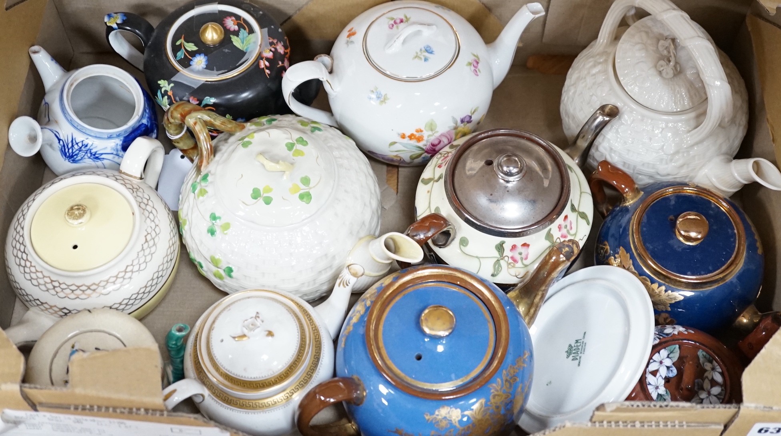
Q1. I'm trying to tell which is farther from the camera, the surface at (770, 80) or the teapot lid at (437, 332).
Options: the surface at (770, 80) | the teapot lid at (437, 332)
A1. the surface at (770, 80)

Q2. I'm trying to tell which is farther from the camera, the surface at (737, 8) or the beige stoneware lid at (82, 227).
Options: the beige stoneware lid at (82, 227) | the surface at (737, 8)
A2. the surface at (737, 8)

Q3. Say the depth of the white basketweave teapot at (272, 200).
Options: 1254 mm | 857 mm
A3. 857 mm

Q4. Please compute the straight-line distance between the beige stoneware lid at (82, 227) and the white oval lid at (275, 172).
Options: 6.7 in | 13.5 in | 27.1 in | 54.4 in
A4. 6.7 in

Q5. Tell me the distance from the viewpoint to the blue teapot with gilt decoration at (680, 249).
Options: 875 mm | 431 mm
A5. 875 mm

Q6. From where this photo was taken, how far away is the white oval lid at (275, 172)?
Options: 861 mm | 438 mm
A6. 861 mm

